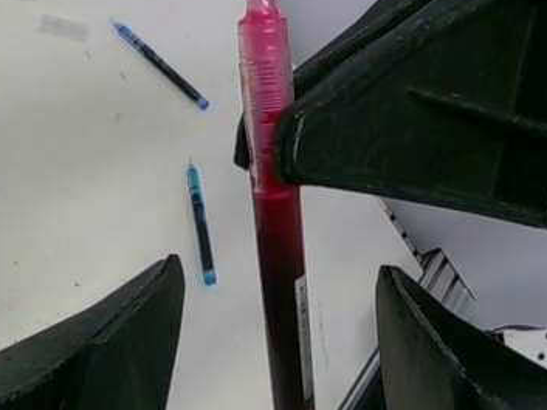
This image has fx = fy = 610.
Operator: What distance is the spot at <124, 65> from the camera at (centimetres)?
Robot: 56.8 cm
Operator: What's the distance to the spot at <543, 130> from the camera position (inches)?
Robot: 5.6 in
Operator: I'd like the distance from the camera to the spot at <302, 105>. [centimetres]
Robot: 11.2 cm
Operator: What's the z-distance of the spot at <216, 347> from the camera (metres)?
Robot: 0.507 m
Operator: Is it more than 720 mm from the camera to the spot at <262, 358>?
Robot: no
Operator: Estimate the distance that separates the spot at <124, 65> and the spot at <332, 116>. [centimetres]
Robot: 49.1 cm
